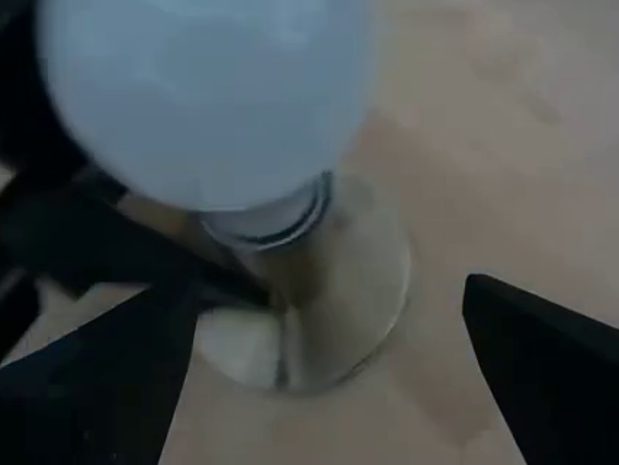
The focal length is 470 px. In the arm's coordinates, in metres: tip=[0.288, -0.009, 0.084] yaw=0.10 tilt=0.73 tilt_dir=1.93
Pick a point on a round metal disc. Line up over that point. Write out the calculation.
Round metal disc: pixel (361, 284)
Where the gripper would land: (360, 327)
Error right in the image ≈ 0.001 m
Error up in the image ≈ 0.019 m
Image right, in the arm's axes = (cos(yaw), sin(yaw)) = (cos(0.10), sin(0.10)) = (0.995, 0.100)
Image up, in the arm's axes = (-sin(yaw), cos(yaw)) = (-0.100, 0.995)
Move = error right × image right + error up × image up = 0.001 × (0.995, 0.100) + 0.019 × (-0.100, 0.995) = (-0.001, 0.019) m
Goal = tip + move = (0.288, -0.009) + (-0.001, 0.019) = (0.287, 0.010) m
Distance to move = √((-0.001)² + 0.019²) = 0.019 m
Lined up already (within 0.02 m)? 0.019 < 0.02, so yes
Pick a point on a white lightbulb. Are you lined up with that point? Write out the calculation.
White lightbulb: pixel (201, 74)
Where the gripper would land: (360, 327)
Error right in the image ≈ -0.017 m
Error up in the image ≈ 0.032 m
Image right, in the arm's axes = (cos(yaw), sin(yaw)) = (cos(0.10), sin(0.10)) = (0.995, 0.100)
Image up, in the arm's axes = (-sin(yaw), cos(yaw)) = (-0.100, 0.995)
Move = error right × image right + error up × image up = -0.017 × (0.995, 0.100) + 0.032 × (-0.100, 0.995) = (-0.020, 0.030) m
Goal = tip + move = (0.288, -0.009) + (-0.020, 0.030) = (0.268, 0.021) m
Distance to move = √((-0.020)² + 0.030²) = 0.036 m
Lined up (within 0.02 m)? 0.036 ≥ 0.02, so no
